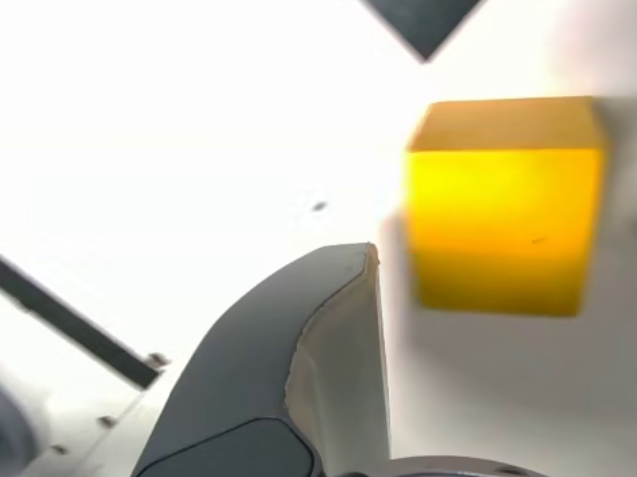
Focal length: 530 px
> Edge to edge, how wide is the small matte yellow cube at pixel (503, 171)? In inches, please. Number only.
1.5
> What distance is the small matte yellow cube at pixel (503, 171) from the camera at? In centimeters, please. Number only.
10.6
